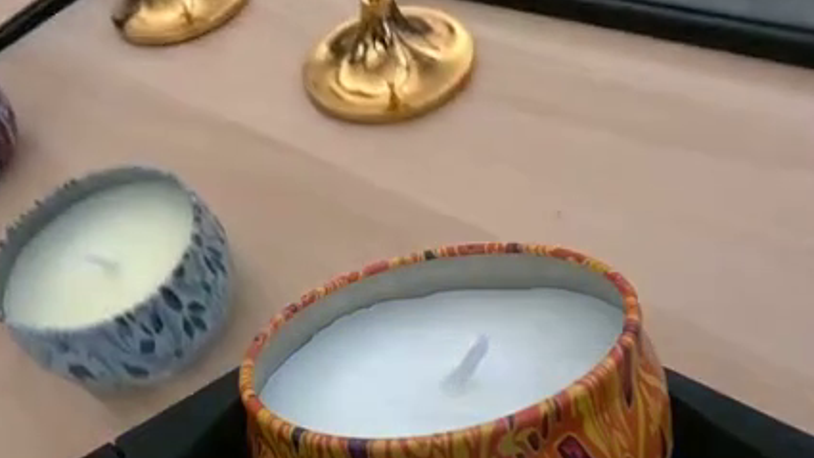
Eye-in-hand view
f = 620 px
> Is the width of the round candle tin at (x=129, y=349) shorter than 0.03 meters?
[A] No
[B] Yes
A
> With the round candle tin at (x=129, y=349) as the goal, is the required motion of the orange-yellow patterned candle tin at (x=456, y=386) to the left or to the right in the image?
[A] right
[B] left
B
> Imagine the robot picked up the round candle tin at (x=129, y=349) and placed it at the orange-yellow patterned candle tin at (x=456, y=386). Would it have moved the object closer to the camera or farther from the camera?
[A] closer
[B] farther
A
